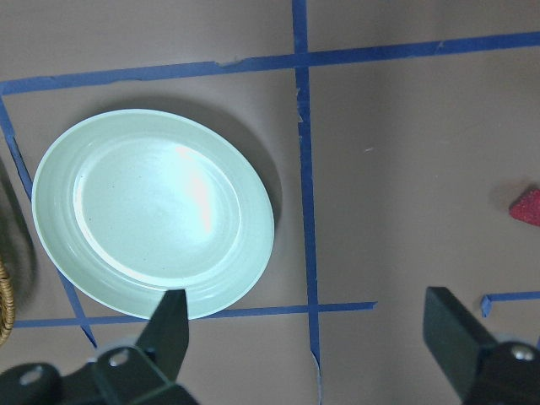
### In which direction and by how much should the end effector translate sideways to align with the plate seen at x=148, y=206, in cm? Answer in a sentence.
Compared with the fingertips, the plate seen at x=148, y=206 sits off to the side by 12.4cm to the left.

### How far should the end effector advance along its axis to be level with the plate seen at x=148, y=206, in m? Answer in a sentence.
The fingertips would draw level with the plate seen at x=148, y=206 after a forward move of 0.177m.

